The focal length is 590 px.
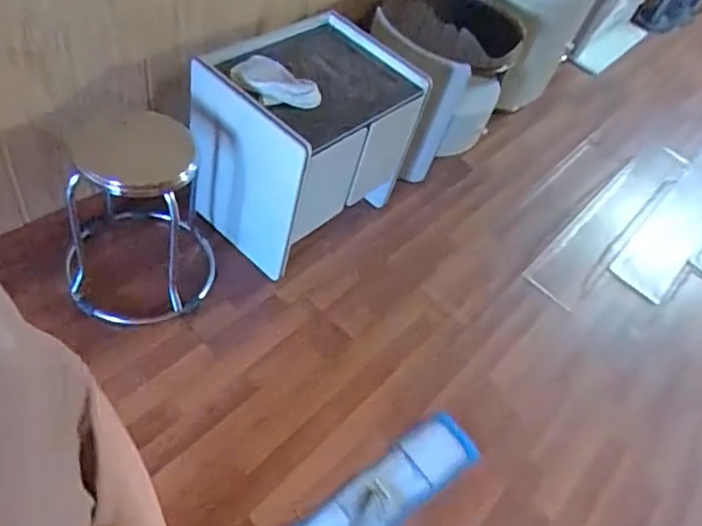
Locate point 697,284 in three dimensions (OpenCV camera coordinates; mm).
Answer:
(1152, 71, 1950)

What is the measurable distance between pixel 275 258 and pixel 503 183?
3.099ft

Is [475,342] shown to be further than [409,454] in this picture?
Yes

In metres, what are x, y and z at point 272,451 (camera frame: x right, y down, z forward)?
(-0.180, 0.432, 1.344)

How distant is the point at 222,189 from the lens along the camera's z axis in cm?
158.0

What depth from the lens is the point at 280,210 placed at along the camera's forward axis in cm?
151.3

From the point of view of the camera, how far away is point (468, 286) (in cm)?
175.0

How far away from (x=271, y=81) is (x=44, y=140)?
0.52 meters

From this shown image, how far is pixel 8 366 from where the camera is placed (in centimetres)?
19.4

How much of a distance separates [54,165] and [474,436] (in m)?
1.17

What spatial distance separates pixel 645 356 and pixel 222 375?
1.23 metres

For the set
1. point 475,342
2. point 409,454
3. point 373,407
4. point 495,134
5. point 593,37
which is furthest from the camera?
point 593,37

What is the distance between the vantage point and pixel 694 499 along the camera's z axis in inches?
58.24

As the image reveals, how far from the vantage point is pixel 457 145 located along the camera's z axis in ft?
6.31

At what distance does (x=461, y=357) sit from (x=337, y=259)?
452 millimetres

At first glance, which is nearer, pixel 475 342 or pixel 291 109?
pixel 291 109

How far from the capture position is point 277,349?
149.5cm

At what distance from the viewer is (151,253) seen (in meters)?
1.50

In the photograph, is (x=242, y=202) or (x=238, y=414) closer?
(x=238, y=414)

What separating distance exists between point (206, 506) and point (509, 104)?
176.7 centimetres

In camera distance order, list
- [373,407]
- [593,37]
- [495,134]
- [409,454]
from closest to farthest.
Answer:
1. [409,454]
2. [373,407]
3. [495,134]
4. [593,37]

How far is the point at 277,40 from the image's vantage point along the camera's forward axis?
4.935 ft

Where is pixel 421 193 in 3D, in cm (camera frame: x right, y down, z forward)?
(23.1, -22.9, 193.3)
